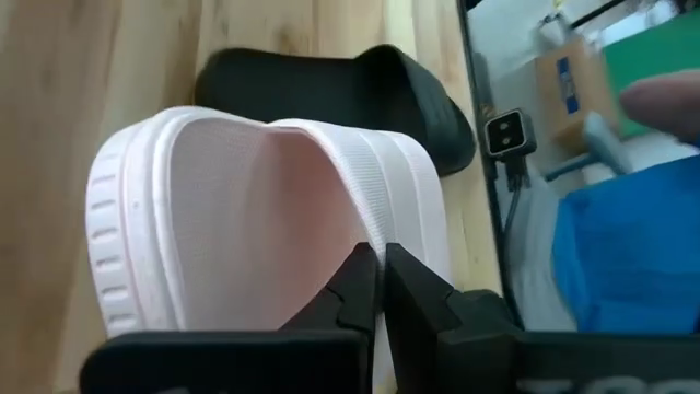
**How much is the distance from the spot at pixel (568, 59) to the spot at pixel (53, 355)?
[A] 1.348 m
[B] 0.826 m
[C] 3.592 m
[D] 2.200 m**
C

**i need the depth for the spot at pixel (524, 80)
[A] 2.871 m
[B] 4.602 m**
A

**What's the camera depth reading for the spot at pixel (53, 355)?
[A] 0.095 m
[B] 0.155 m**
B

**Less than 7 m between the lens and the spot at pixel (568, 59)?
[A] Yes
[B] No**
A

**Ranking the spot at pixel (293, 245) and the spot at pixel (395, 31) by distance from the camera, which comes out farther?
[A] the spot at pixel (293, 245)
[B] the spot at pixel (395, 31)**
B

